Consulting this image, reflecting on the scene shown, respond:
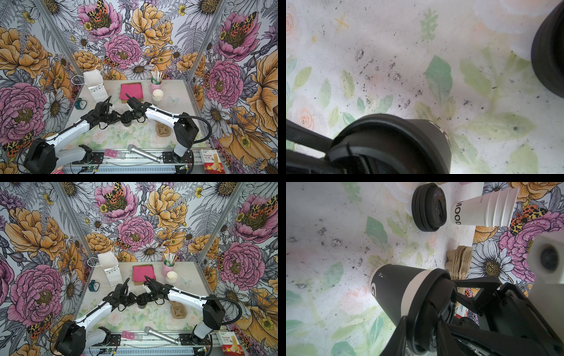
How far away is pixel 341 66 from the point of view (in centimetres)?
23.9

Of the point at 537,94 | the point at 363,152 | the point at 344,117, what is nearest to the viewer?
the point at 363,152

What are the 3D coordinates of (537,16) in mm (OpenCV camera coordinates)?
(102, -60, 178)

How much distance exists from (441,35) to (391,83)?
0.08 metres

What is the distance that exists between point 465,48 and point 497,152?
0.360 feet

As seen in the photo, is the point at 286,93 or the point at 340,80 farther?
the point at 286,93

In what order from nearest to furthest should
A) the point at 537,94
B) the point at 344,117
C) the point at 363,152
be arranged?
the point at 363,152 → the point at 537,94 → the point at 344,117

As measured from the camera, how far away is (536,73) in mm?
170

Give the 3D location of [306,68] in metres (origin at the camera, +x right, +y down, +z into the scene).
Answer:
(-0.214, -0.032, 0.261)

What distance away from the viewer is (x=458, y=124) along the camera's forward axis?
0.618 feet

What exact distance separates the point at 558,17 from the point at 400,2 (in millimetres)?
160

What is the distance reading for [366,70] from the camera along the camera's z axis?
226 mm

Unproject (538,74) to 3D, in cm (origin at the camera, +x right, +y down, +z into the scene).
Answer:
(10.2, -0.9, 16.7)

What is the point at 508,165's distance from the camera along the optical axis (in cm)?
17.3

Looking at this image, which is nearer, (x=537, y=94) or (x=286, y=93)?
(x=537, y=94)

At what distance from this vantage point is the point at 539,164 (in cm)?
16.7

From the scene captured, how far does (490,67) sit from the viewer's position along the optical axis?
0.18 metres

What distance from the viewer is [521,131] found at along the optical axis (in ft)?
0.57

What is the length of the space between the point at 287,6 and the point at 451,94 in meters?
0.34

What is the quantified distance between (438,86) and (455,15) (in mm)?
75

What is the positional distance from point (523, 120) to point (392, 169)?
14.6 centimetres

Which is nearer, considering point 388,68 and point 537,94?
point 537,94

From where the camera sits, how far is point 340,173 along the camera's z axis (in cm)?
8.0
